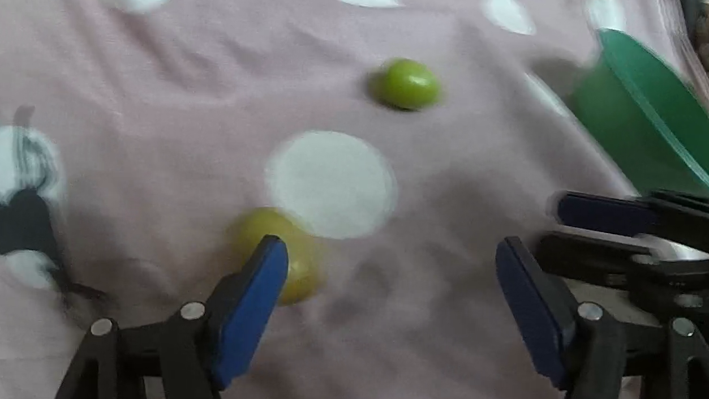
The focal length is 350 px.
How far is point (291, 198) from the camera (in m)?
0.174
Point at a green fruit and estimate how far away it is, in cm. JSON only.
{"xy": [405, 83], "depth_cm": 22.5}
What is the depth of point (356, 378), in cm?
12.5
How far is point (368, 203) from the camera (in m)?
0.187
